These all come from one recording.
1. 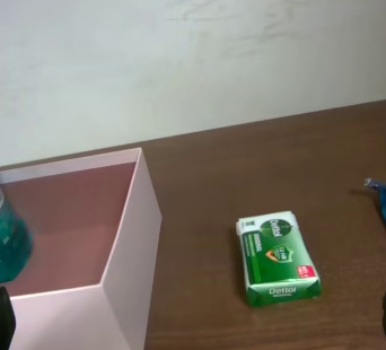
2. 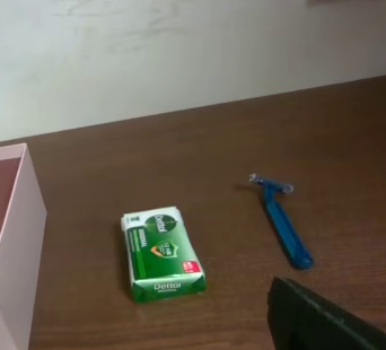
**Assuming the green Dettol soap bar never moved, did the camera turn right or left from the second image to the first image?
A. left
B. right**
A

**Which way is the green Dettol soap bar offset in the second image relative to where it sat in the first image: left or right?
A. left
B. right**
A

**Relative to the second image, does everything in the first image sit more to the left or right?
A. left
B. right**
B

